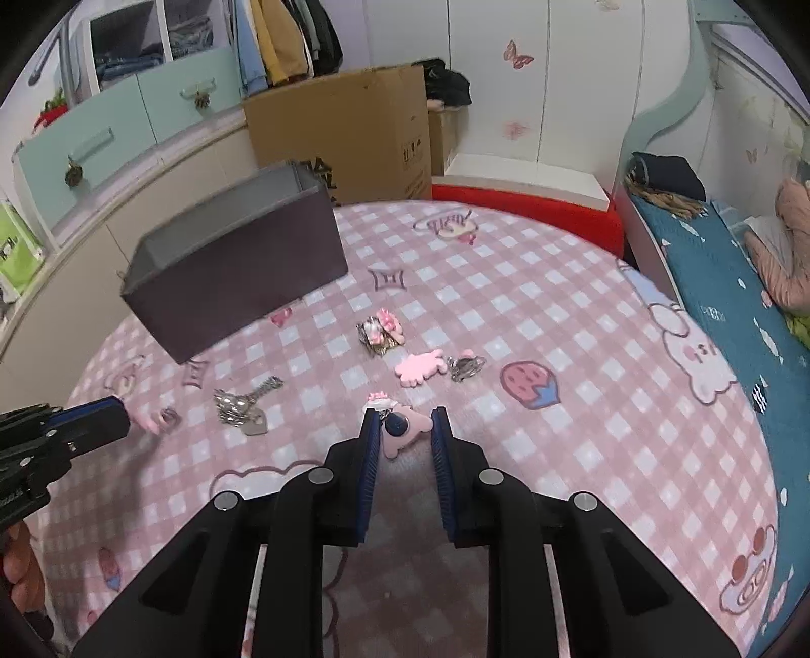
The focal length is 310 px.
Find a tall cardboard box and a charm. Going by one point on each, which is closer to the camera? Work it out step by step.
Tall cardboard box: pixel (358, 126), depth ≈ 61.4 cm
Charm: pixel (468, 364), depth ≈ 15.8 cm
Depths: 15.8 < 61.4
Closer to the camera: charm
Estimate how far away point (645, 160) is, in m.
0.782
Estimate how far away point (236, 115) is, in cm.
71.5
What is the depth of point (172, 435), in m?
0.142
